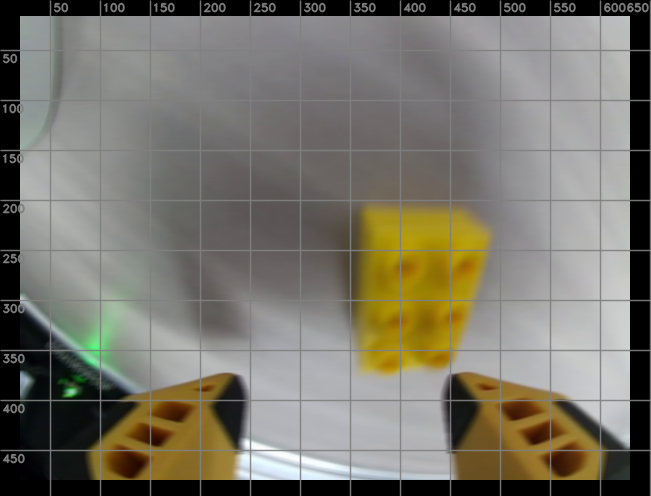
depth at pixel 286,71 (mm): 74
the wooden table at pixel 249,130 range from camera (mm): 80
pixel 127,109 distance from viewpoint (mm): 72
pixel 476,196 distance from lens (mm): 92
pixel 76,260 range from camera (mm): 90
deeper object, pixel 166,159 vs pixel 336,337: pixel 336,337
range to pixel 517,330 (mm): 118
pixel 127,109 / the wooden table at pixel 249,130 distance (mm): 40
